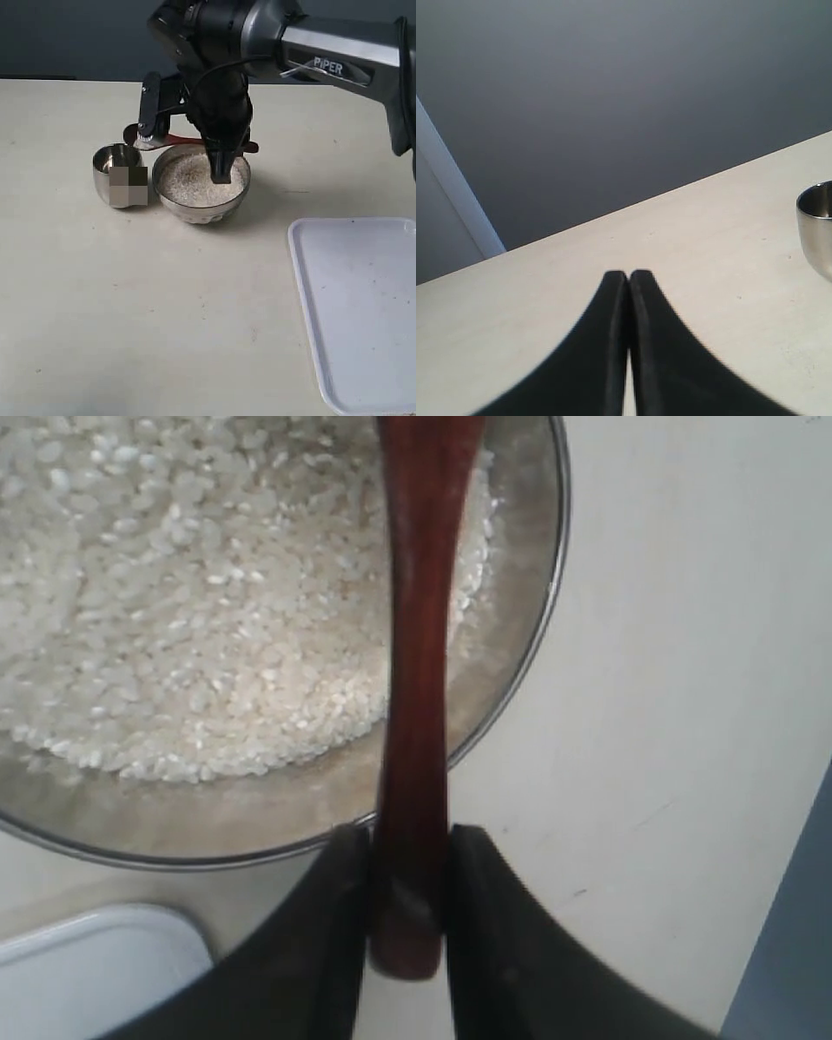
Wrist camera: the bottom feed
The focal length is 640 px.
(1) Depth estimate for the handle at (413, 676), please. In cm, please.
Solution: 9.3 centimeters
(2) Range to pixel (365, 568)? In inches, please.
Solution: 6.3 inches
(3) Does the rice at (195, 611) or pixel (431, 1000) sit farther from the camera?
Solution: pixel (431, 1000)
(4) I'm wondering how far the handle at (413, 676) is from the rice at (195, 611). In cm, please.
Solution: 8.2 centimeters
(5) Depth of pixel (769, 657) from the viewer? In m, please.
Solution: 0.316 meters
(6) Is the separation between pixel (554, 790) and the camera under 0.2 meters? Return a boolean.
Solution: false
